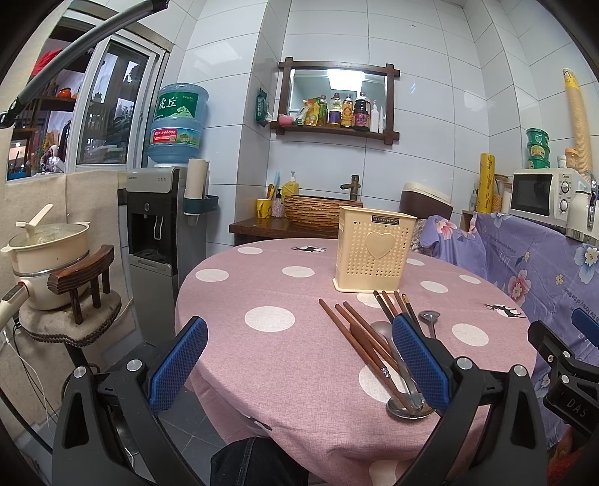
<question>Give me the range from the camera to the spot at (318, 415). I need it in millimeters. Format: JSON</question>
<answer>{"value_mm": 161}</answer>
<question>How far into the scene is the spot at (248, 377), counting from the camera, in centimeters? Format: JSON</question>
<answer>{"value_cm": 20}</answer>
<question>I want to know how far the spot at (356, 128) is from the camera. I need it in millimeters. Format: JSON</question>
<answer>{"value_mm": 1124}</answer>
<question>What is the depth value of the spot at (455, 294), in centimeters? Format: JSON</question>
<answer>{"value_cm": 43}</answer>
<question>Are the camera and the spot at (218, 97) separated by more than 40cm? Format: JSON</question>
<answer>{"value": true}</answer>
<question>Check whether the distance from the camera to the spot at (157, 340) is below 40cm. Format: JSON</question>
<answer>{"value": false}</answer>
